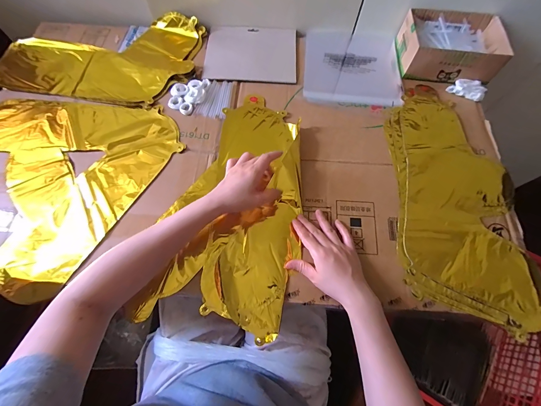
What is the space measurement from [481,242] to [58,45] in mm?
927

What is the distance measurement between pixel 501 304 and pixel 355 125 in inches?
14.76

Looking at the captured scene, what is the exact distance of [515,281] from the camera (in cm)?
41.7

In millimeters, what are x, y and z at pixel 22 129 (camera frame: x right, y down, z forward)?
(-474, -141, 507)

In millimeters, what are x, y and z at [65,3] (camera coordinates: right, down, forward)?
(-700, -682, 905)

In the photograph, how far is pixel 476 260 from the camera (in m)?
0.42

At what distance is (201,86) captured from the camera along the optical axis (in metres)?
0.53

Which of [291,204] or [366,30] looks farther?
[366,30]

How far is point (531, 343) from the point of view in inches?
26.08

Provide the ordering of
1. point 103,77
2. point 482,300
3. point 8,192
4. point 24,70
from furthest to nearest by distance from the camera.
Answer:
point 24,70 → point 103,77 → point 8,192 → point 482,300

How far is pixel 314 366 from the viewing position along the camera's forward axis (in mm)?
533

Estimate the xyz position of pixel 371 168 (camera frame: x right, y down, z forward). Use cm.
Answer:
(18.4, -6.3, 48.0)

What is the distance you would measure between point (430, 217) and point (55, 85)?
0.77 meters

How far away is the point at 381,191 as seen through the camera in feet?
1.53

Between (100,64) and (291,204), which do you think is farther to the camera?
(100,64)

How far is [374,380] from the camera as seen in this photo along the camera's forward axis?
1.105ft

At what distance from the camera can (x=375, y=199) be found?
461 millimetres

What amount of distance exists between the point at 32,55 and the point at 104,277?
60.0 centimetres

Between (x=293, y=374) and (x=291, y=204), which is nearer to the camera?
(x=291, y=204)

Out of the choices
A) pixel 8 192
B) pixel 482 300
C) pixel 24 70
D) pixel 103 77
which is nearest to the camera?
pixel 482 300

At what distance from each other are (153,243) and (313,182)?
0.906 feet

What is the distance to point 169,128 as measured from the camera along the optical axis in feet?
1.66

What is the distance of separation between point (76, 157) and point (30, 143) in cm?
9.8
